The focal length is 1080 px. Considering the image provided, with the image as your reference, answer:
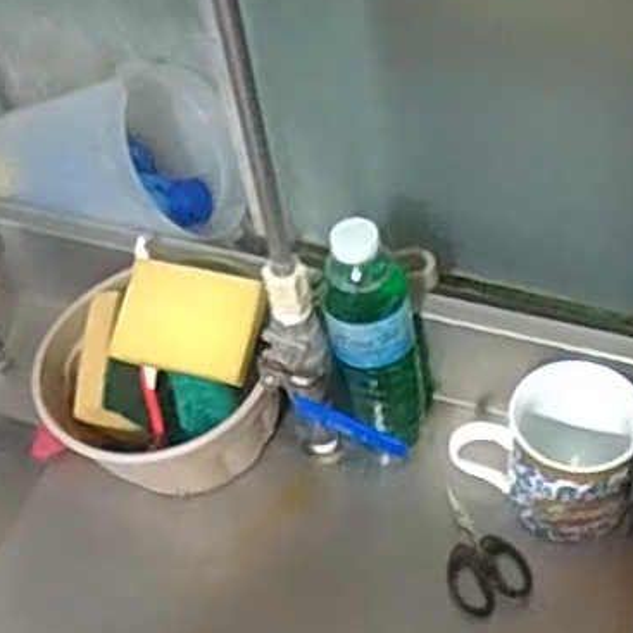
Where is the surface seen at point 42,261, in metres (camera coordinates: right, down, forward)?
(-0.222, -0.045, 0.893)

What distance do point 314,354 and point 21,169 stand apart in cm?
32.4

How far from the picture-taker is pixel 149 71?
88.1 cm

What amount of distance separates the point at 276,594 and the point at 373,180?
0.325 m

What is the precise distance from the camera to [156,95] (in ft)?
2.926

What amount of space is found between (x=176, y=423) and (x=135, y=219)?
167mm

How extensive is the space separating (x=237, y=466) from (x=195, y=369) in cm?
8.0

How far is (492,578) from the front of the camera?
729mm

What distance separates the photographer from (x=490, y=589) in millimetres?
732

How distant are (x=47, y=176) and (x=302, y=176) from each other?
0.203 m

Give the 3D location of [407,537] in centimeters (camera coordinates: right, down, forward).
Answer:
(7.1, 17.2, 84.0)

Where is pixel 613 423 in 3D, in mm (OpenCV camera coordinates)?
(201, 72, 724)

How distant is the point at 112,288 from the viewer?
803 millimetres

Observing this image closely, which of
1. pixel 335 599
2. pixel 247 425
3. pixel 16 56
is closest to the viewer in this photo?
pixel 247 425

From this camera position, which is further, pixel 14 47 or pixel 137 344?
pixel 14 47

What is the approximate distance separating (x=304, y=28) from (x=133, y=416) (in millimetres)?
303

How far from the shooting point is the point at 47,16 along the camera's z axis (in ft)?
2.859

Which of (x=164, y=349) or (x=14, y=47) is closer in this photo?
(x=164, y=349)

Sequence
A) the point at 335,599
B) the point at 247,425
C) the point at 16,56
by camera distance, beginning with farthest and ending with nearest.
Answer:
1. the point at 16,56
2. the point at 335,599
3. the point at 247,425

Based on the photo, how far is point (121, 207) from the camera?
2.752ft

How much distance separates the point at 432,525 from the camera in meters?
0.839

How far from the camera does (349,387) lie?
0.783 meters

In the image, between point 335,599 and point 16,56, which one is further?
point 16,56
